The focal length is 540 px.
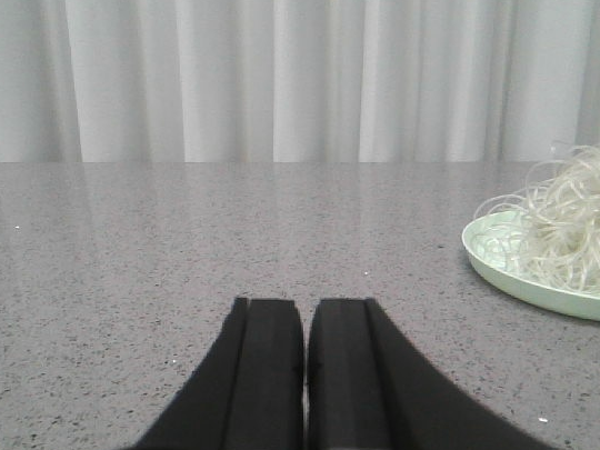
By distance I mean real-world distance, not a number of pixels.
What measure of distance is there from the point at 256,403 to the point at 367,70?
72.6 cm

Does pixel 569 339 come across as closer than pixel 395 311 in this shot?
Yes

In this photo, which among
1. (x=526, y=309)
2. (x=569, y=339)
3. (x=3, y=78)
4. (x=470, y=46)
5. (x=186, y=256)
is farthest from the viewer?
(x=3, y=78)

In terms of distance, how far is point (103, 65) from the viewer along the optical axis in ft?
2.57

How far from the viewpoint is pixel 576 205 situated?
1.218 feet

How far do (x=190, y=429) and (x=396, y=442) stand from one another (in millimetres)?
28

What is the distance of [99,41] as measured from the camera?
77.2cm

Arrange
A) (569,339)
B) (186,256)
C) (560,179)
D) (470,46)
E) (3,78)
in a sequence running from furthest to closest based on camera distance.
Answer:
(3,78), (470,46), (186,256), (560,179), (569,339)

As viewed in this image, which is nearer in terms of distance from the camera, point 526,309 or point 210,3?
point 526,309

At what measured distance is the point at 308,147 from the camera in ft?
2.66

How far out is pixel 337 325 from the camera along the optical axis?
10.7 cm

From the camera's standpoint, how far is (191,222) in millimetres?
549

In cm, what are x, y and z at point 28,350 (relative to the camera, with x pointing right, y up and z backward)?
(-16.0, -7.4, -32.8)

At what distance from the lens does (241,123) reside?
2.684 feet

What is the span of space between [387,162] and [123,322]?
52.8 centimetres

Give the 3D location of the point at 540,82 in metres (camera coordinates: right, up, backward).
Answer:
(0.337, 0.199, -0.759)

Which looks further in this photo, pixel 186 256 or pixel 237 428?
pixel 186 256

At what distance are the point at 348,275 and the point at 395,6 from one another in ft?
1.52

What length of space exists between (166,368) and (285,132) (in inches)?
21.20

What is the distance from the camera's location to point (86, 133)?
0.81 meters

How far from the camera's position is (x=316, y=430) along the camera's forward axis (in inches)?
3.20

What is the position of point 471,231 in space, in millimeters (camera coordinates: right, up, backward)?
(142, -5, -450)
